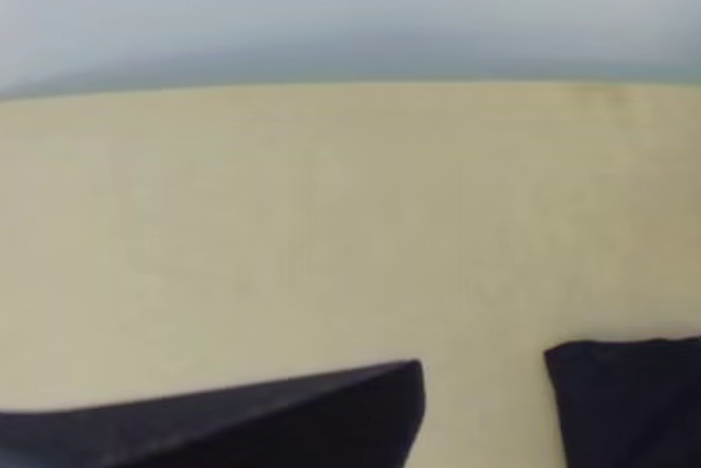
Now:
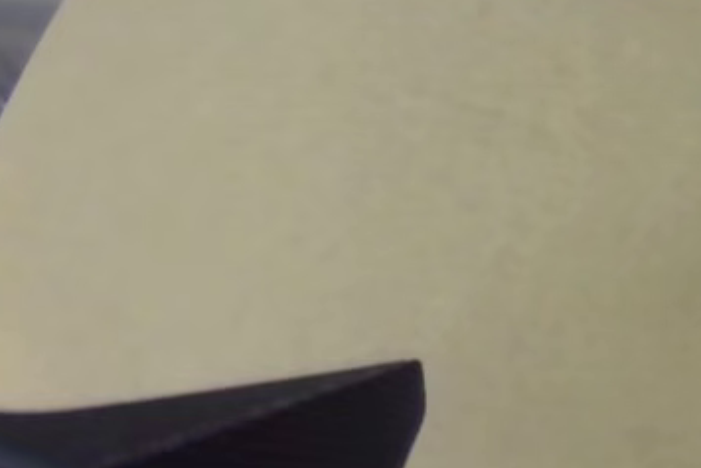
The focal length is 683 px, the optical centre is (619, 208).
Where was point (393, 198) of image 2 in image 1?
[140, 372]
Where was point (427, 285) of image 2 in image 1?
hidden
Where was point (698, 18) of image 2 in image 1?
[400, 116]
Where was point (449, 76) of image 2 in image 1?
[170, 242]
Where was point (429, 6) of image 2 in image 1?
[149, 174]
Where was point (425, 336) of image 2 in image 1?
out of view
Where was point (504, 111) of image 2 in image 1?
[219, 267]
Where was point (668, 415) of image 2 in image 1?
out of view
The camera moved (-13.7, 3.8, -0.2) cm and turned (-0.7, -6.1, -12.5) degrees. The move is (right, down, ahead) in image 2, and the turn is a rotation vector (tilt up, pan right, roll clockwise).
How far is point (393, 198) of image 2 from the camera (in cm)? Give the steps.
Same point in image 1: (140, 372)
Lens distortion: too large to triangulate
Depth by eye ≈ 34.7 cm
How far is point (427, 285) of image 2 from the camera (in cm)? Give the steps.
Same point in image 1: hidden, so can't triangulate
Depth by eye ≈ 33.3 cm
